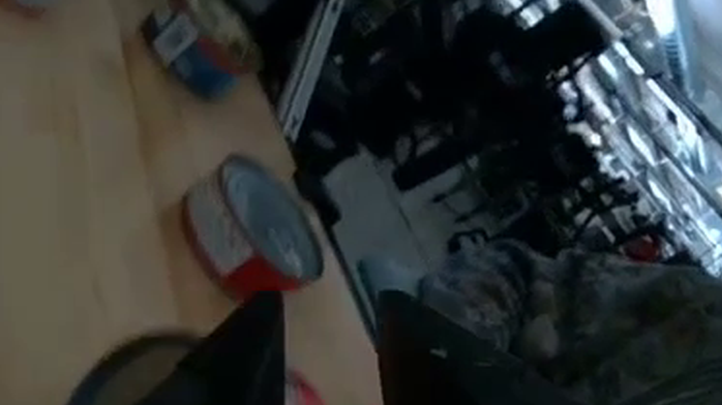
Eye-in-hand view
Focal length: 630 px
Cropping away the half of the image with the small blue-and-red-labelled tin at (194, 31), which half would be kept, left or right? Right.
To tow the small blue-and-red-labelled tin at (194, 31) closer to the centre of the photo, which side of it should the rope be tied to, right or left? Right.
